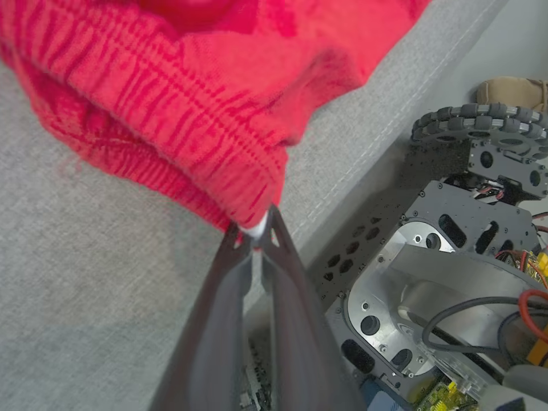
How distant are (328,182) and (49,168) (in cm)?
12.4

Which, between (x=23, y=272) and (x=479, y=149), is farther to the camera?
(x=479, y=149)

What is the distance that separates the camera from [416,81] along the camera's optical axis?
0.165m

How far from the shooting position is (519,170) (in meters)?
0.419

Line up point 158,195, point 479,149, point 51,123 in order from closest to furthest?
point 51,123 → point 158,195 → point 479,149

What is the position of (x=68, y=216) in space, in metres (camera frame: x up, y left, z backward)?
(-0.004, 0.077, -0.097)

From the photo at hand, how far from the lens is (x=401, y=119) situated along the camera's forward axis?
0.166 m

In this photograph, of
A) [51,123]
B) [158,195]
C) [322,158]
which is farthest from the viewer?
[322,158]

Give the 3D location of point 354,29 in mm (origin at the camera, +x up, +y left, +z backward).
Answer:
(71, -32, -111)

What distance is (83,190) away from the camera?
98 millimetres

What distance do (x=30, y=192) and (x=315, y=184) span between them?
12.2 centimetres

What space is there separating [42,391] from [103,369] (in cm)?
2.4

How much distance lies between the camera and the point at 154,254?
113 mm

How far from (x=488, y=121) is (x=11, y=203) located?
19.87 inches

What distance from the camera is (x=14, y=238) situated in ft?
0.297

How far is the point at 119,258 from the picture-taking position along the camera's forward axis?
0.350 ft

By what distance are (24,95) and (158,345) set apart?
113 mm

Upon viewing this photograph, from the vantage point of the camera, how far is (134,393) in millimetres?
119

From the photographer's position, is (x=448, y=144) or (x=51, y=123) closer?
(x=51, y=123)

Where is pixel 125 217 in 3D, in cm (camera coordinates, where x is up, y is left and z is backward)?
(-0.5, 5.9, -10.5)

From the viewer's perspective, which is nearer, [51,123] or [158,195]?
[51,123]

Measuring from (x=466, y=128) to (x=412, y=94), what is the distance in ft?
1.001

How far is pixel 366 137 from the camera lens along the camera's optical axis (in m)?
0.154
